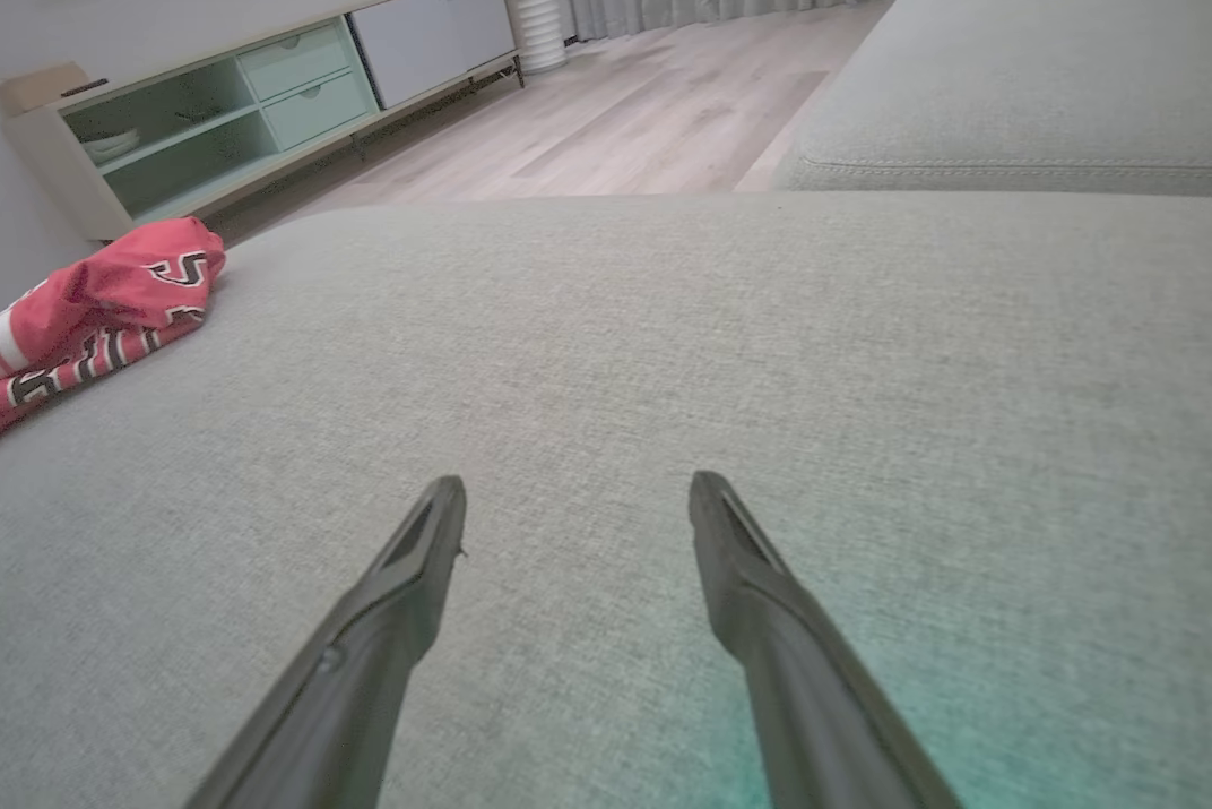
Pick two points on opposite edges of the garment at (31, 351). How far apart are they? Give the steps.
Real size ≈ 5.1 cm
Edge pixels: (7, 309), (56, 394)
Size in the image = √((56 − 7)² + (394 − 309)²) = 98 px
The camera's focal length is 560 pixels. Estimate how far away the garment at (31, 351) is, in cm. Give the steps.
Depth = focal length × real size ÷ size in the image = 560 × 5.1 ÷ 98 = 29.1 cm
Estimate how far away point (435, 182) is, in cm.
180.0
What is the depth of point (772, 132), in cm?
147.8
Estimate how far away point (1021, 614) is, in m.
0.105
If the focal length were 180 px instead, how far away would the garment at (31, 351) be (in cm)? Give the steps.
Depth = focal length × real size ÷ size in the image = 180 × 5.1 ÷ 98 = 9.4 cm
